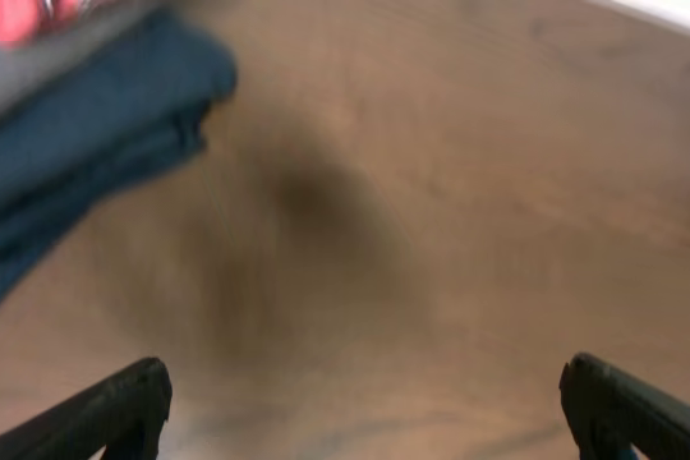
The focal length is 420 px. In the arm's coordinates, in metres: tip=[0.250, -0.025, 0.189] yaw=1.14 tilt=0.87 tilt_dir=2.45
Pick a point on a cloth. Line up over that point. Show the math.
Cloth: pixel (106, 129)
Spot straight below the gripper: (275, 387)
Error right in the image ≈ -0.119 m
Error up in the image ≈ 0.144 m
Image right, in the arm's axes = (cos(yaw), sin(yaw)) = (cos(1.14), sin(1.14)) = (0.418, 0.909)
Image up, in the arm's axes = (-sin(yaw), cos(yaw)) = (-0.909, 0.418)
Move = error right · image right + error up · image up = -0.119 · (0.418, 0.909) + 0.144 · (-0.909, 0.418) = (-0.181, -0.048) m
Target = tip + move = (0.250, -0.025) + (-0.181, -0.048) = (0.069, -0.073) m
Length of the move = √((-0.181)² + (-0.048)²) = 0.187 m
Lined up before the move (within 0.02 m)? 0.187 ≥ 0.02, so no
